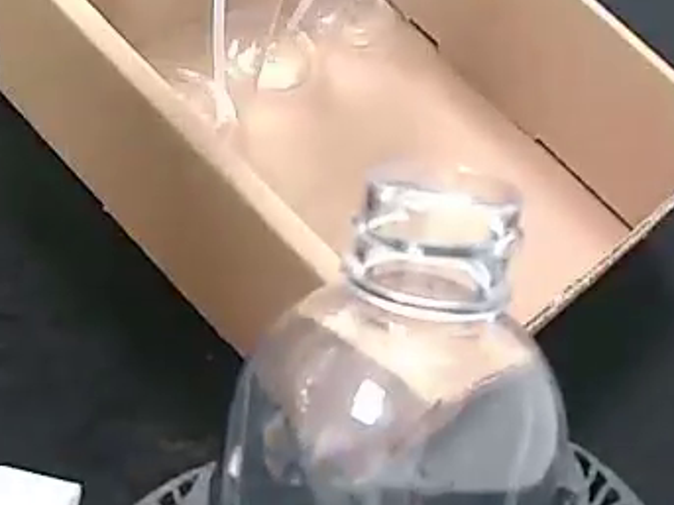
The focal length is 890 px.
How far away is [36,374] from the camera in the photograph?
8.18 inches

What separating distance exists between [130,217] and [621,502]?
15.7cm

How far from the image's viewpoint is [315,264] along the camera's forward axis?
18.5cm

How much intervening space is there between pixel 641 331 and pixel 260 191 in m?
0.139

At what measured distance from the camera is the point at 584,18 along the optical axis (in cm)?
27.5

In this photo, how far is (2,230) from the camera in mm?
226

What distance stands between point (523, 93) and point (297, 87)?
7.6cm

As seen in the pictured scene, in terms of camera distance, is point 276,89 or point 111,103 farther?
point 276,89

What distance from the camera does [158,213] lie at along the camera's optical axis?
21.9 centimetres

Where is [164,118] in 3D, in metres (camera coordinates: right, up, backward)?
(-0.037, 0.028, -0.196)

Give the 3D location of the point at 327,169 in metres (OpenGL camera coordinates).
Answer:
(-0.003, 0.025, -0.269)

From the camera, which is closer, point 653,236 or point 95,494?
point 95,494

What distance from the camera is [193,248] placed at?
0.215 meters

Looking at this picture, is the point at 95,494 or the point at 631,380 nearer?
the point at 95,494

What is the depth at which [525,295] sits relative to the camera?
0.267 m

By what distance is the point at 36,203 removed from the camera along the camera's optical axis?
233mm

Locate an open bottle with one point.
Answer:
(397, 456)

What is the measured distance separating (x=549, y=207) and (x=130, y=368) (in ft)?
0.480
